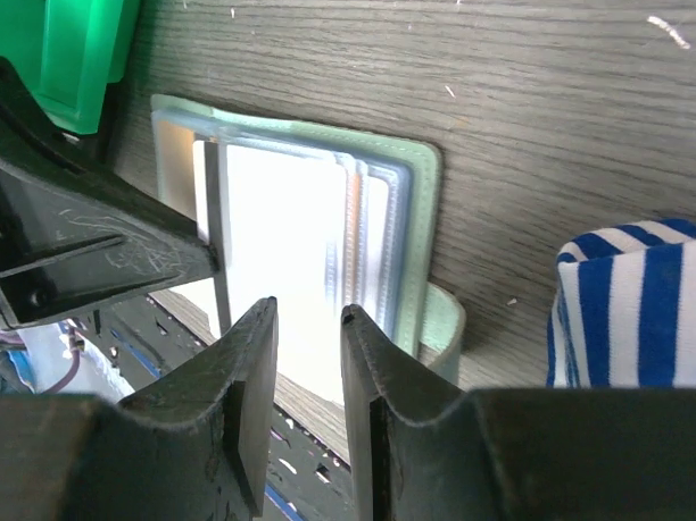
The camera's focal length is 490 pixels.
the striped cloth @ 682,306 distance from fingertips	9.6 centimetres
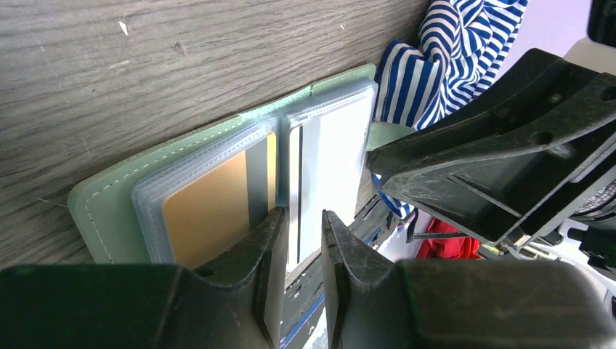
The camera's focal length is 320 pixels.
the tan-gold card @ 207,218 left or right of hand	Left
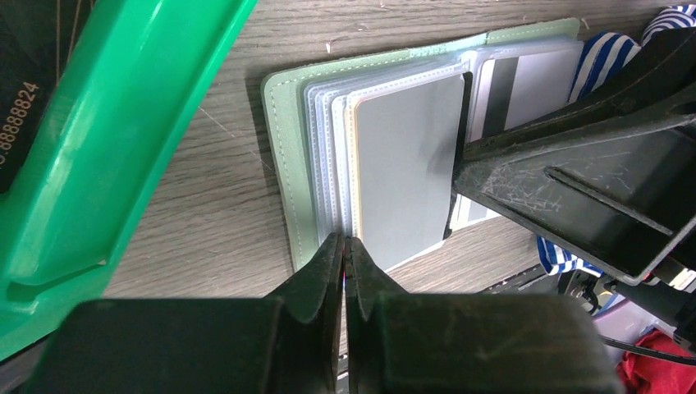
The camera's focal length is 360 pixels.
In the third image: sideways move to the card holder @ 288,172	2.0 centimetres left
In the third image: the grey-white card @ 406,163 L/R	Right
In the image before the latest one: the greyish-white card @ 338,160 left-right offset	1.9 centimetres right
